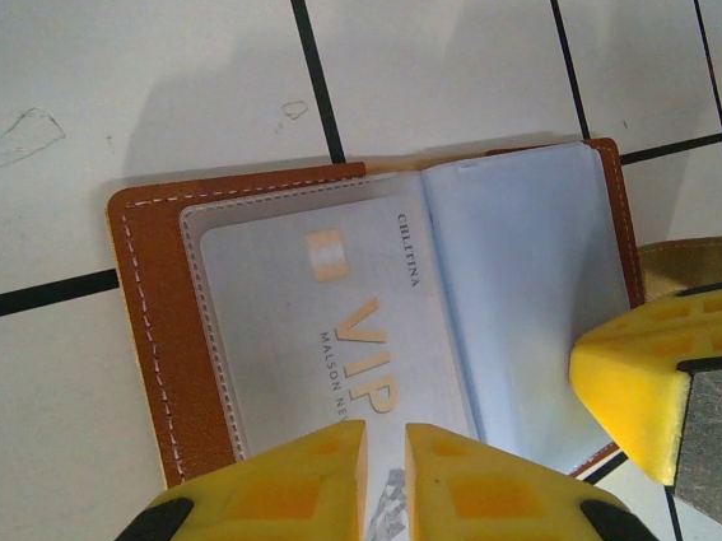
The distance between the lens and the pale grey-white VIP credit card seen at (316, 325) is 11.4 cm.
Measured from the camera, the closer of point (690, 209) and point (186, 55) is point (186, 55).
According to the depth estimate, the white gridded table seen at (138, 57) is 10.7 cm from the camera.
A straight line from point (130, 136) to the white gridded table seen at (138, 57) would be 1.7 cm long.
